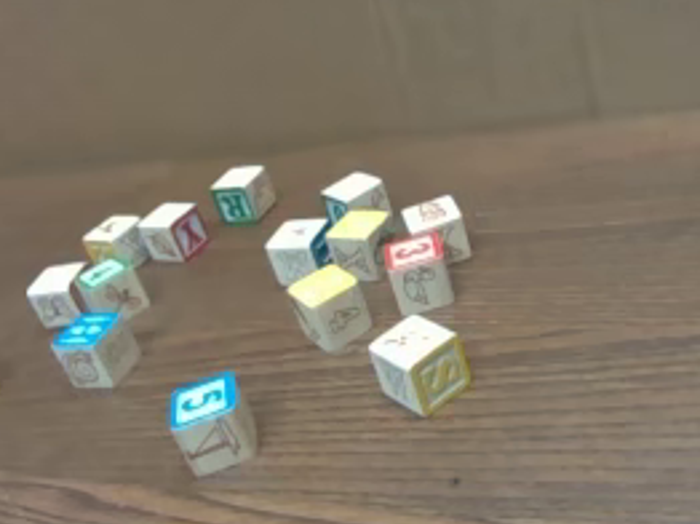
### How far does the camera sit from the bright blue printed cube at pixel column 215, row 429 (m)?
0.390

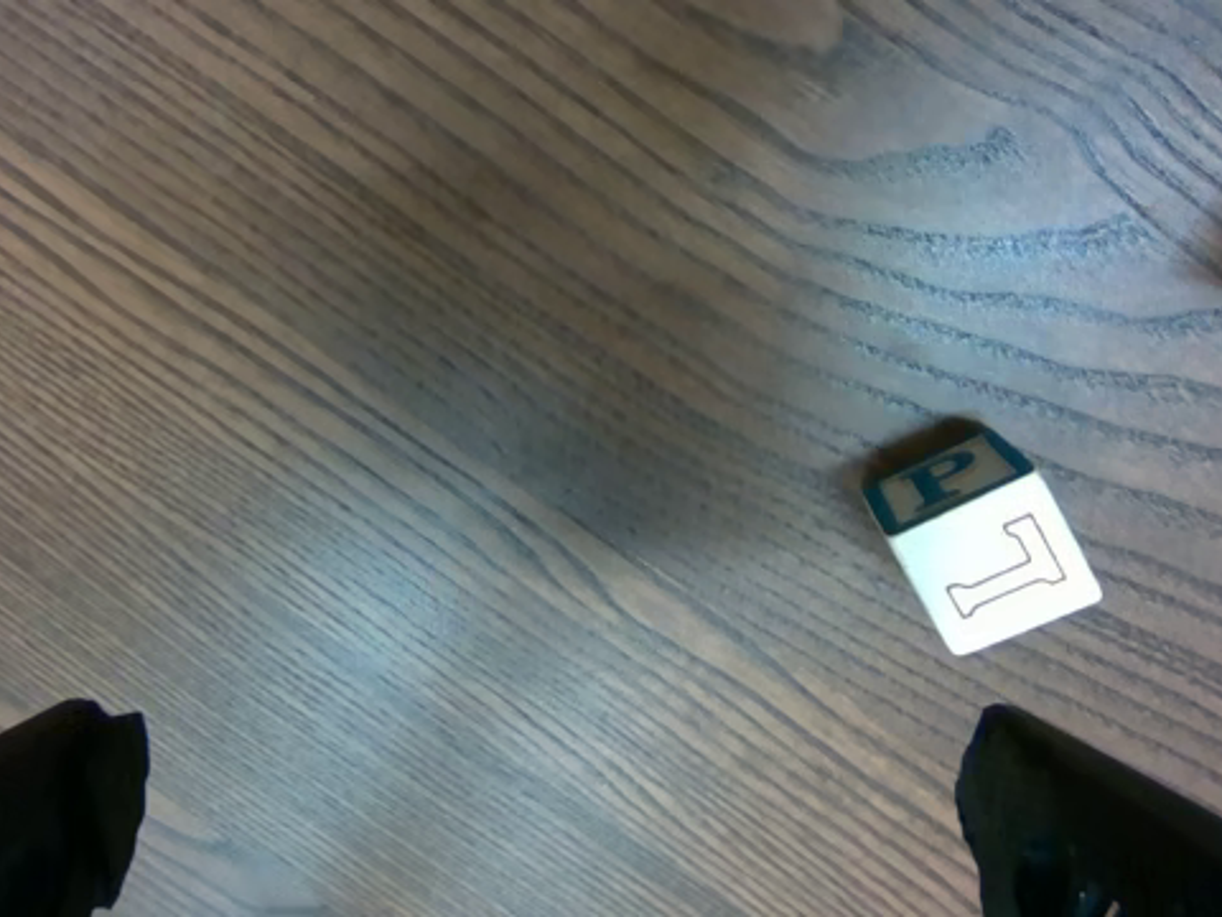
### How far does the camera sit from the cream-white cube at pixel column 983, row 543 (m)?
0.157

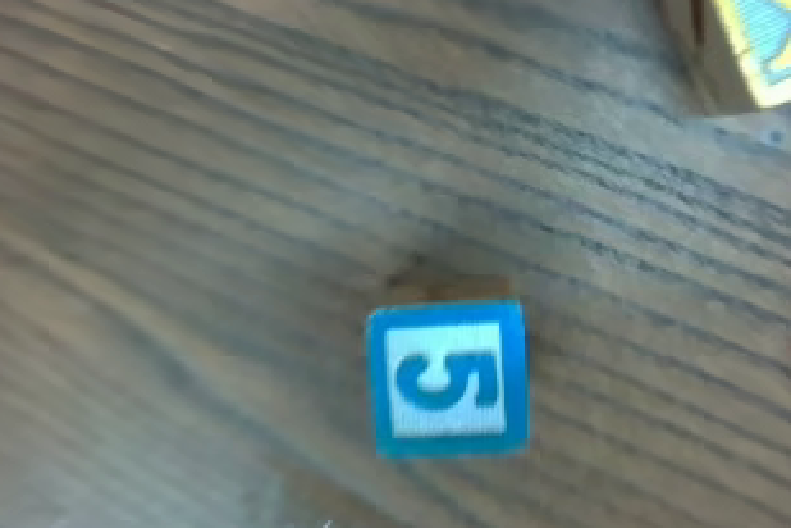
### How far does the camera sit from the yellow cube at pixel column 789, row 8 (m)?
0.142

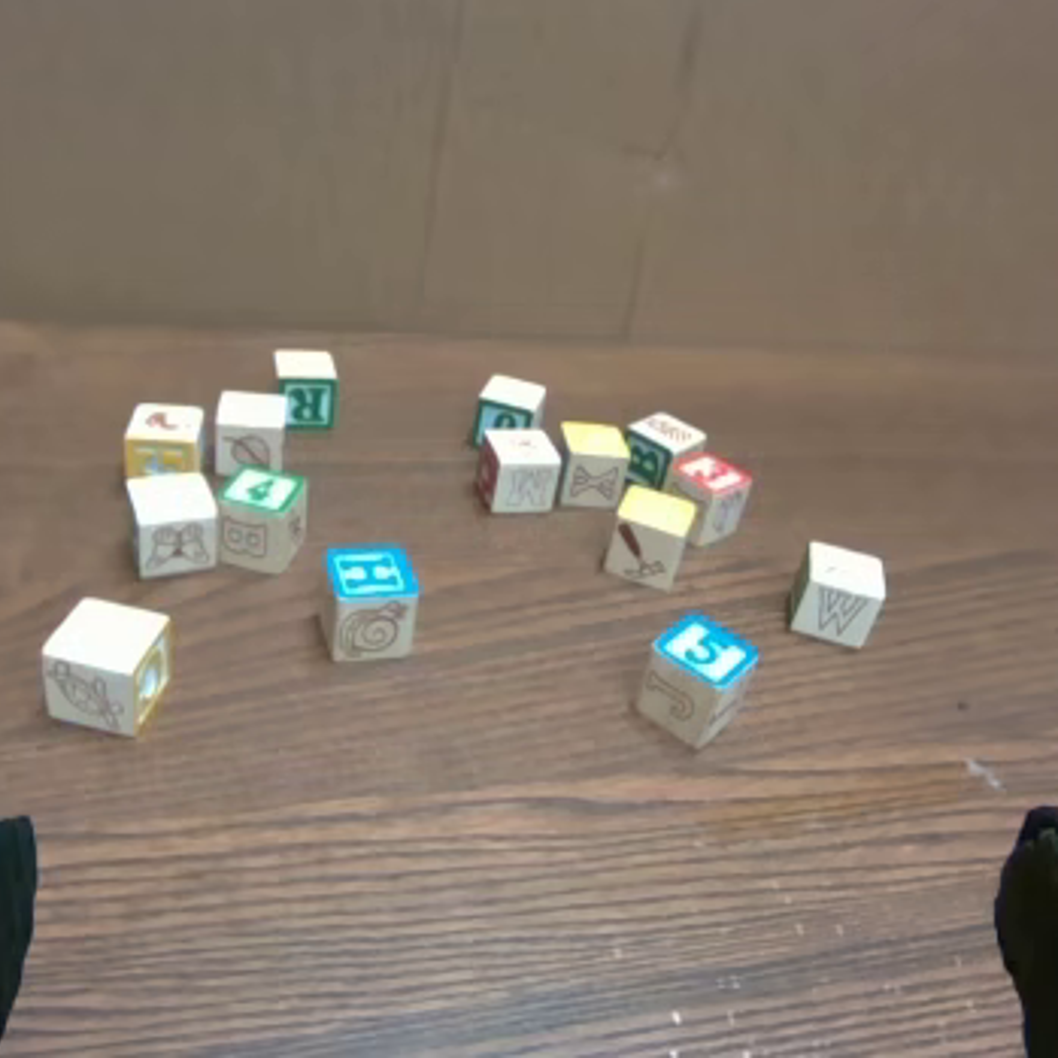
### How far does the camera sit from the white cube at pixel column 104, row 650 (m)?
0.311

